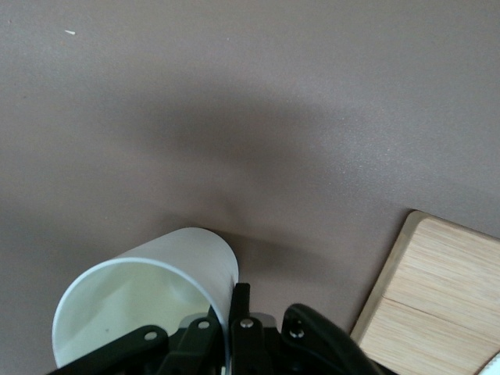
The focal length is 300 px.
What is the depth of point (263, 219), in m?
0.19
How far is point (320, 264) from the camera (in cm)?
18.7
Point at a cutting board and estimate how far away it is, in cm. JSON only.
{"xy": [430, 319], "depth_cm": 17.1}
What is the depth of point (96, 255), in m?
0.20
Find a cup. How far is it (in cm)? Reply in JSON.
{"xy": [167, 280], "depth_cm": 19.5}
